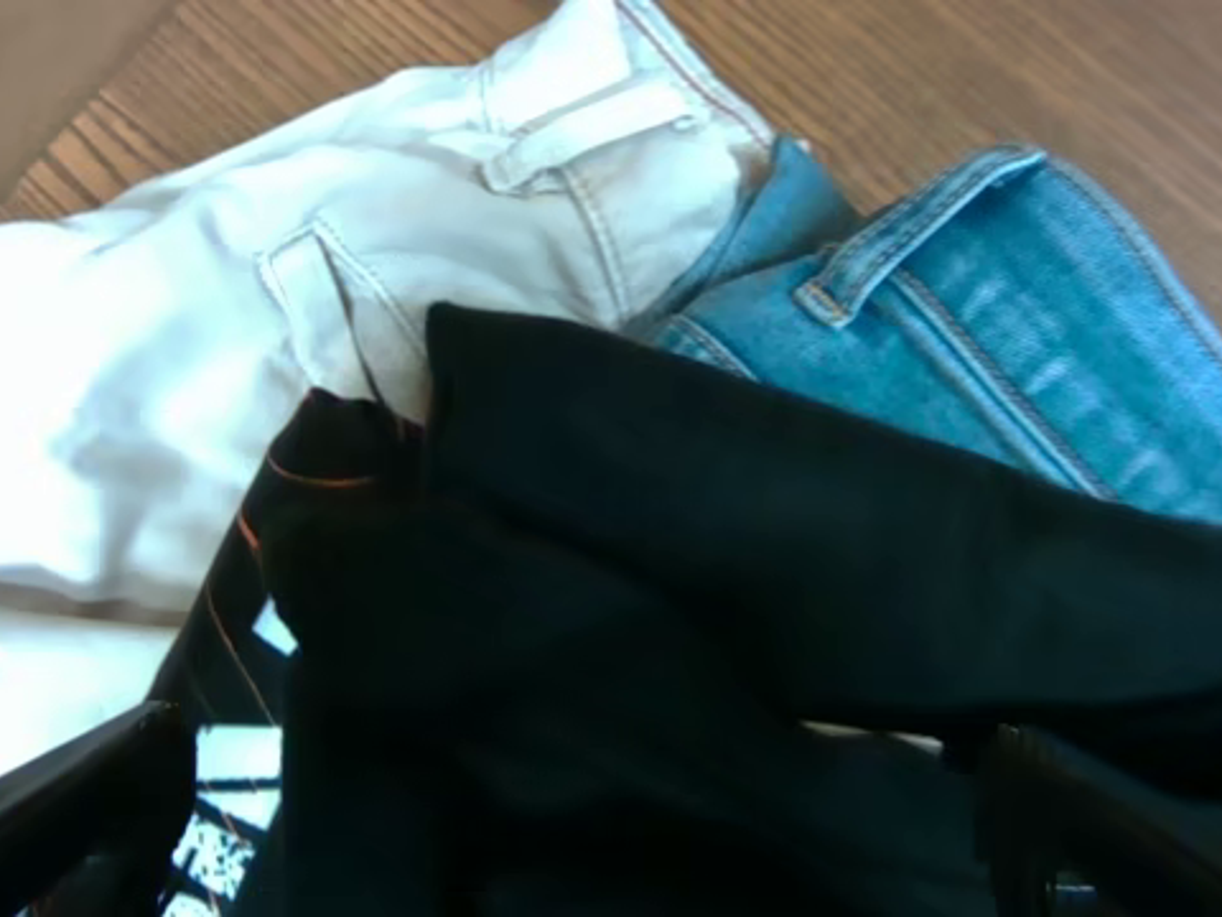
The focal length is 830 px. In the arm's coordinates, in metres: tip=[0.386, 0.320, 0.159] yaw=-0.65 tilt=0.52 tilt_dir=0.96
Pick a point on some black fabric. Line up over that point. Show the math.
Black fabric: at (670, 564)
Going straight down, the gripper lands at: (587, 694)
Offset right in the picture ~ 0.013 m
Offset up in the picture ~ 0.020 m
Picture right, in the arm's axes = (cos(yaw), sin(yaw)) = (cos(-0.65), sin(-0.65)) = (0.796, -0.605)
Picture up, in the arm's axes = (-sin(yaw), cos(yaw)) = (0.605, 0.796)
Move = offset right * picture right + offset up * picture up = 0.013 * (0.796, -0.605) + 0.020 * (0.605, 0.796) = (0.022, 0.008) m
New position = tip + move = (0.386, 0.320) + (0.022, 0.008) = (0.408, 0.328) m
Distance to move = sqrt(0.022**2 + 0.008**2) = 0.023 m
Already lined up (within 0.02 m)? 0.023 >= 0.02, so no
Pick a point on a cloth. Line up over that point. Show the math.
Cloth: at (87, 357)
Going straight down, the gripper lands at: (587, 694)
Offset right in the picture ~ -0.126 m
Offset up in the picture ~ 0.065 m
Picture right, in the arm's axes = (cos(yaw), sin(yaw)) = (cos(-0.65), sin(-0.65)) = (0.796, -0.605)
Picture up, in the arm's axes = (-sin(yaw), cos(yaw)) = (0.605, 0.796)
Move = offset right * picture right + offset up * picture up = -0.126 * (0.796, -0.605) + 0.065 * (0.605, 0.796) = (-0.061, 0.128) m
New position = tip + move = (0.386, 0.320) + (-0.061, 0.128) = (0.325, 0.448) m
Distance to move = sqrt((-0.061)**2 + 0.128**2) = 0.142 m
Already lined up (within 0.02 m)? 0.142 >= 0.02, so no
